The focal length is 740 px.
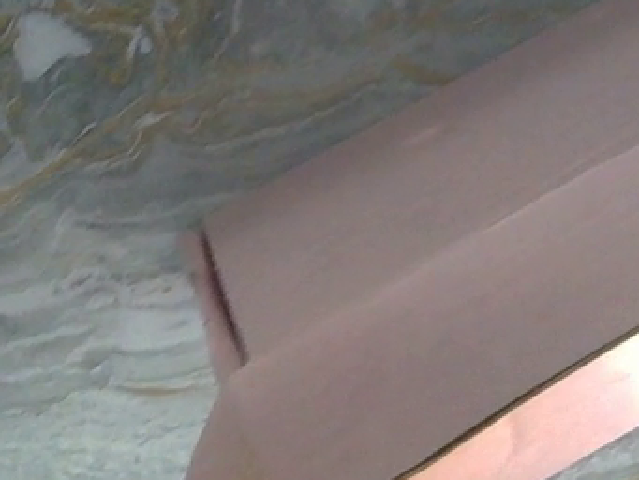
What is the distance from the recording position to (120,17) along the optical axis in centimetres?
21.5

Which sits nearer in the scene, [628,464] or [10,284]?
[10,284]

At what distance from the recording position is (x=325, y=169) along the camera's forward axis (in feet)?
0.729

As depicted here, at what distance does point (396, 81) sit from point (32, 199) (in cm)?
11.8

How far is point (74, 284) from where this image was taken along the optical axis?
0.226 metres

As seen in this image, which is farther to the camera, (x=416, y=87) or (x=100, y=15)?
(x=416, y=87)

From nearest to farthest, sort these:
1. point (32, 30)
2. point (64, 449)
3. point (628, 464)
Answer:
point (32, 30), point (64, 449), point (628, 464)

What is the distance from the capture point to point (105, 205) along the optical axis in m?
0.224

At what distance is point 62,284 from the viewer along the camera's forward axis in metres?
0.225

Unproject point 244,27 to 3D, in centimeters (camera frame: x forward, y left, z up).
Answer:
(22.3, 2.3, 6.4)

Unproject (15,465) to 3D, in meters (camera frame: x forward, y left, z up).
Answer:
(0.232, 0.100, -0.075)

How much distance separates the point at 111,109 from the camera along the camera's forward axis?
0.219 m

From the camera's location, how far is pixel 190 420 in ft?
0.791

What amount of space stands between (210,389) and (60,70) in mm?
111

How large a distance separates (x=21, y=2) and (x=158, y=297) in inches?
3.82

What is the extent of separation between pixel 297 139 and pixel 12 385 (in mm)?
120

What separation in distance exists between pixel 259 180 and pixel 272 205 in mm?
21

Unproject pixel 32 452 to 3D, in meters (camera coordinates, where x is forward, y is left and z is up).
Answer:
(0.232, 0.095, -0.070)

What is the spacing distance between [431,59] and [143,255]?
10.9cm

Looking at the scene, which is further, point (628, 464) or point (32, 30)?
point (628, 464)

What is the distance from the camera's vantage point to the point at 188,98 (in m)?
0.223

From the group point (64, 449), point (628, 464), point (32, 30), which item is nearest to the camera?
point (32, 30)

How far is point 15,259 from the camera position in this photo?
0.725 feet
